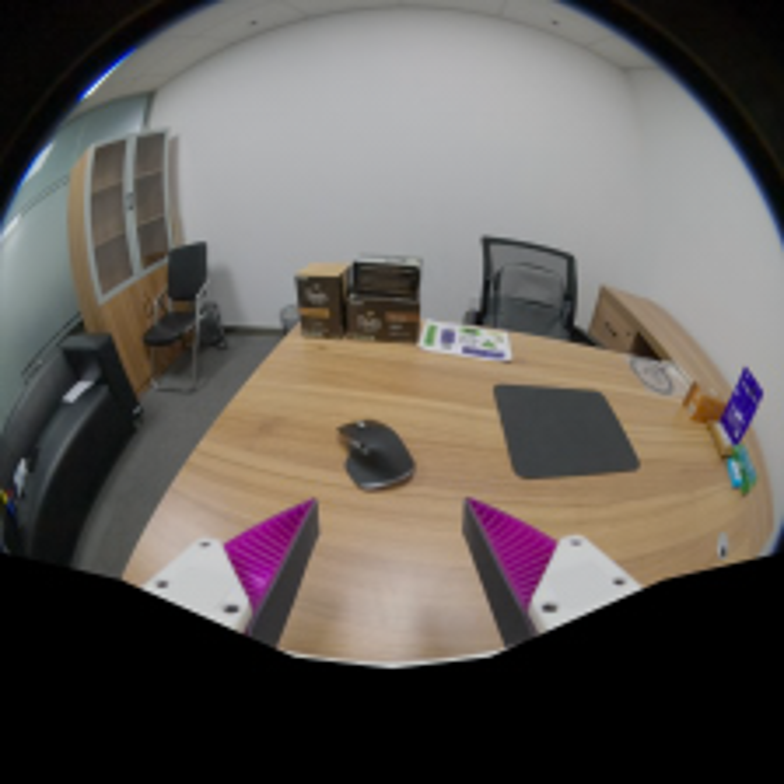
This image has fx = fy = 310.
Q: Grasp planning: width of the dark computer mouse in centimeters? Leave out the unit.
A: 7
